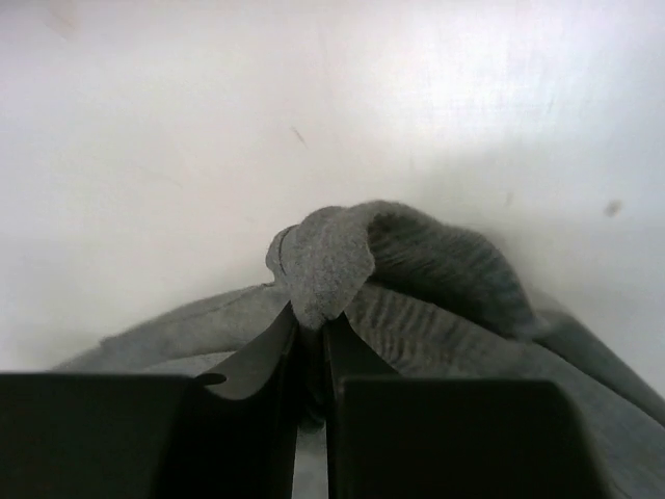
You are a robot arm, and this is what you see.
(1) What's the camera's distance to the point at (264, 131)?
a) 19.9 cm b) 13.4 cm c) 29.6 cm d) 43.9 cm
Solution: c
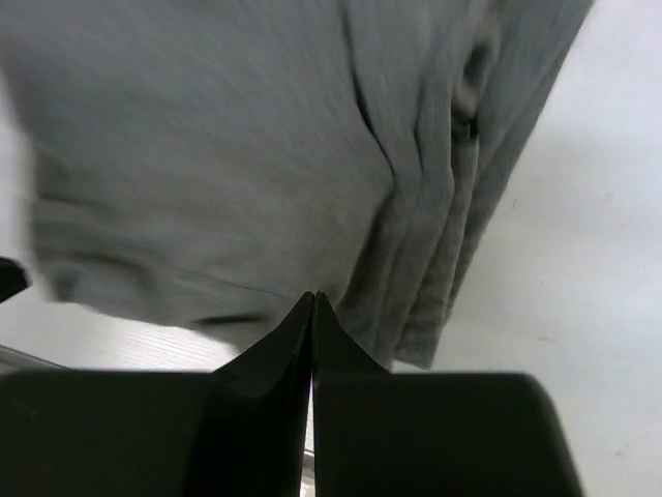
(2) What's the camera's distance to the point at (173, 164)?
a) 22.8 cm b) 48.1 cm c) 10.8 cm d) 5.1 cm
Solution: a
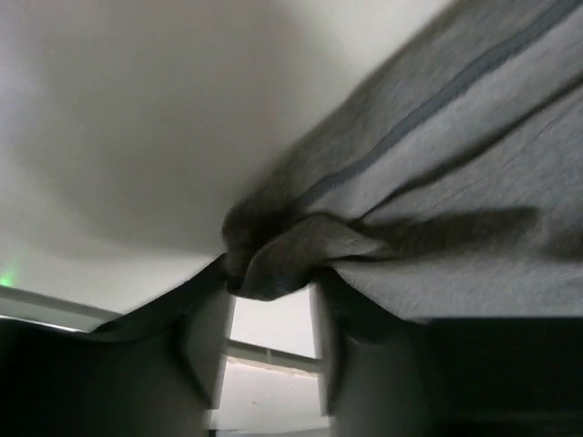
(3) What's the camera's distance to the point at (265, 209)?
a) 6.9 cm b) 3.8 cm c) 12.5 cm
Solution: c
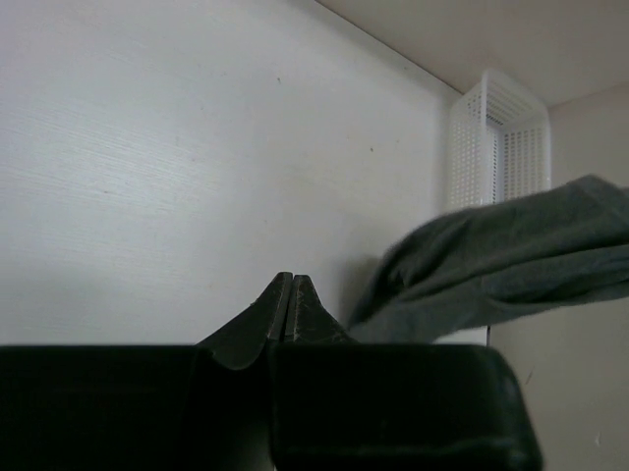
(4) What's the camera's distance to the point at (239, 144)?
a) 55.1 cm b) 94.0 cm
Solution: a
